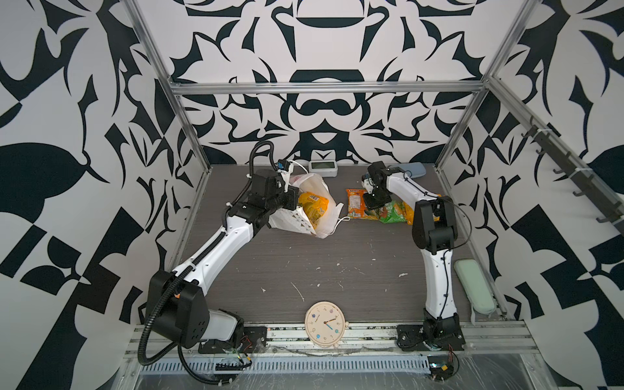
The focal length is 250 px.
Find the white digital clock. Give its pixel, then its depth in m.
(325, 167), 1.294 m
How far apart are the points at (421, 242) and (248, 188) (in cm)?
46.5
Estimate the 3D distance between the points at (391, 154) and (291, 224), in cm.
67.9
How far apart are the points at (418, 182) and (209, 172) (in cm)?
103.2
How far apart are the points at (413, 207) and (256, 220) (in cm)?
42.2
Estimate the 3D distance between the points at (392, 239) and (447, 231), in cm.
38.1
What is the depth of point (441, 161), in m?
1.235
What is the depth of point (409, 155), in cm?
124.5
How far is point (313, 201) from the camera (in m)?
0.968
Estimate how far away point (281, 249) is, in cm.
95.2
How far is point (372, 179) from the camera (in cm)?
91.0
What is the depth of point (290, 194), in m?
0.728
